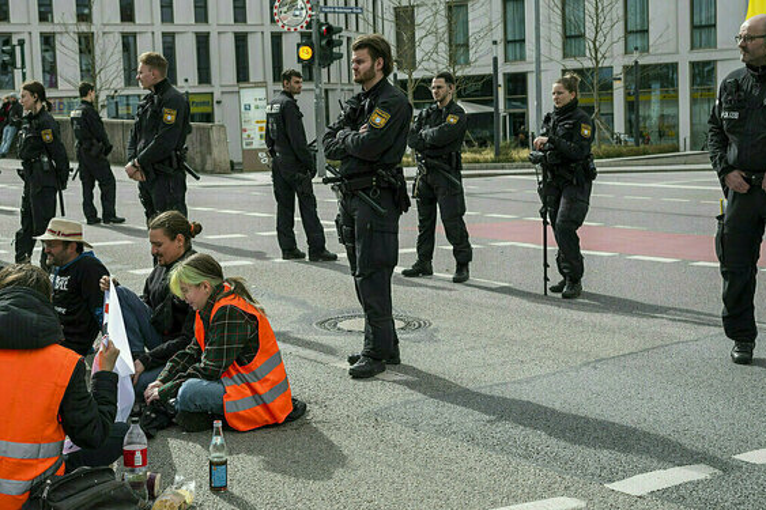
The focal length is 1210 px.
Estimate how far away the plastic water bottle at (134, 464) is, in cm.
540.2
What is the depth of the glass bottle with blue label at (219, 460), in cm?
537.5
